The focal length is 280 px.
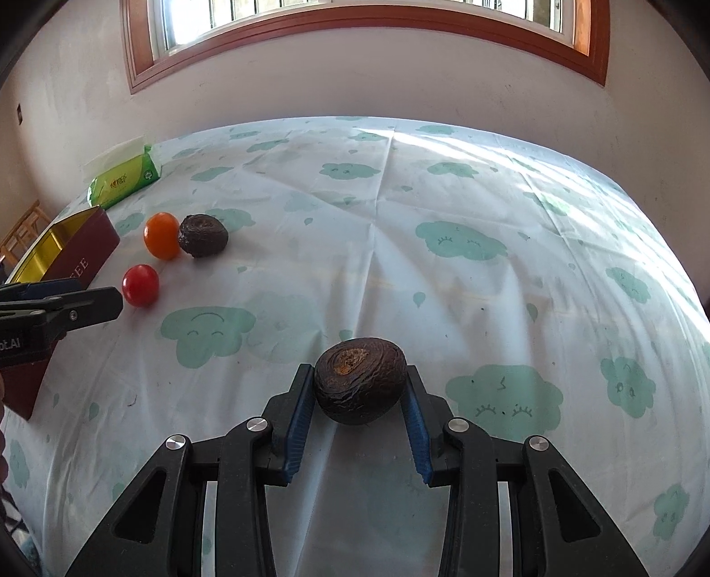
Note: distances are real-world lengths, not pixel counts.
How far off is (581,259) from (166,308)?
33.5cm

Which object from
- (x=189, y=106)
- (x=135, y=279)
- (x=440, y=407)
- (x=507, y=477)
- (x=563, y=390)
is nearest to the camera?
(x=507, y=477)

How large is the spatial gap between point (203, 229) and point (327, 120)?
14.87 inches

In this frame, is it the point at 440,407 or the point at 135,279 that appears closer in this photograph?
the point at 440,407

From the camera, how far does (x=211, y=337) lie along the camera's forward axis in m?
0.145

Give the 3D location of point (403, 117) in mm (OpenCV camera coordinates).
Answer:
(125, -447, 617)

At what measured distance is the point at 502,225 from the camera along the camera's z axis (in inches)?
8.28

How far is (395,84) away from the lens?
0.556m

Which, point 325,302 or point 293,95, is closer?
point 325,302

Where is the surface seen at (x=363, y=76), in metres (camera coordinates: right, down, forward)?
(0.022, -0.540, 0.553)

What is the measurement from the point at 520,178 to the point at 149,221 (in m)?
0.400

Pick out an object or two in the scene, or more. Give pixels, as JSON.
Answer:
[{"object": "wooden chair", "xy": [22, 227]}]

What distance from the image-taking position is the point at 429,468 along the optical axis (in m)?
0.064

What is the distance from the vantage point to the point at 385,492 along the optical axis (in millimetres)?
91

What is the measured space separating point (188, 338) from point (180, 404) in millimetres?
43

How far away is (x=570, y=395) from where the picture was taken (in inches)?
4.37

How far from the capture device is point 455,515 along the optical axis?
0.044 meters

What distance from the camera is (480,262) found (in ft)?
0.586
